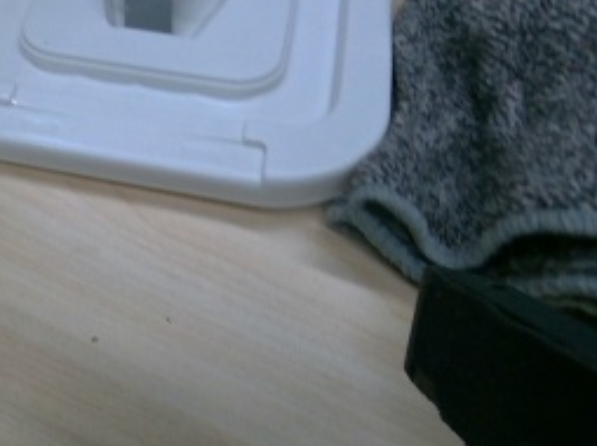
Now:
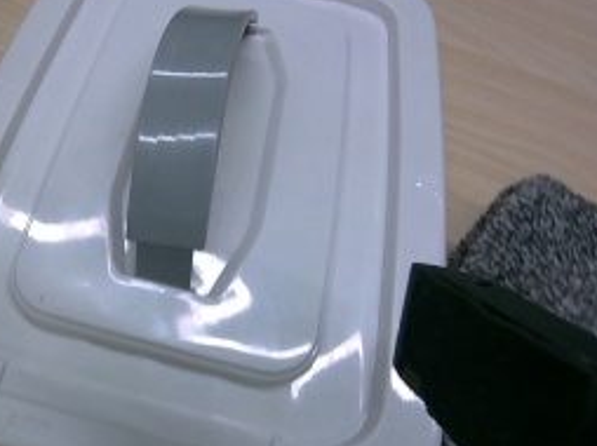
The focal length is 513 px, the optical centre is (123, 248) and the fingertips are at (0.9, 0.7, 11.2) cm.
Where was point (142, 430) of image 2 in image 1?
[135, 126]
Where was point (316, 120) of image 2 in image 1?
out of view
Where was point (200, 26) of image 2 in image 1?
out of view
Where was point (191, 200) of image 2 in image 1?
out of view
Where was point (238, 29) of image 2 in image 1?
out of view
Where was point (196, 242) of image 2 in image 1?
out of view
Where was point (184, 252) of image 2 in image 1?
out of view
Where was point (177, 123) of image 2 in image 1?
out of view
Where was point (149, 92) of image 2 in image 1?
out of view
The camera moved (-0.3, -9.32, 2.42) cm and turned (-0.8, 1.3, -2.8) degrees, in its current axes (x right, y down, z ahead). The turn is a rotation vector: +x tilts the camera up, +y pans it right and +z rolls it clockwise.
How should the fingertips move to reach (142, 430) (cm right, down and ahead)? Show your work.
Same point in image 1: (135, 126)
Lens distortion: small
With the camera's turn undone = (135, 126) rotated by (0.8, -1.3, 2.8) degrees = (130, 119)
Shift in y = 119 - 430 = -311 px
Pixels from centre = 119 - 248 = -129 px
Depth = (focal length * move down - pixels from centre * move ahead) / shift = (513 * (-9.32) - (-129) * 2.42) / (-311) = (-4781.16 - (-312.18)) / (-311) = -4468.98 / (-311) = 14.4 cm
Right of the camera = (x - centre x) * depth / focal length = (142 - 123) * 14.4 / 513 = 0.5 cm
Down from the camera = (y - centre y) * depth / focal length = (430 - 248) * 14.4 / 513 = 5.1 cm
Offset = (right, down, depth) - fingertips = (0.5, 5.1, 14.4) - (0.9, 0.7, 11.2) = (-0.4, 4.4, 3.2) cm
Between the fingers? no
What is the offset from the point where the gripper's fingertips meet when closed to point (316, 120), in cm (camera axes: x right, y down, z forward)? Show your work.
Same point in image 1: out of view, so can't triangulate
Estimated depth ≈ 19.4 cm
Right of the camera = (x - centre x) * depth / focal length = (316 - 123) * 19.4 / 513 = 7.3 cm
Down from the camera = (y - centre y) * depth / focal length = (120 - 248) * 19.4 / 513 = -4.8 cm
Offset = (right, down, depth) - fingertips = (7.3, -4.8, 19.4) - (0.9, 0.7, 11.2) = (6.4, -5.5, 8.2) cm
Between the fingers? no
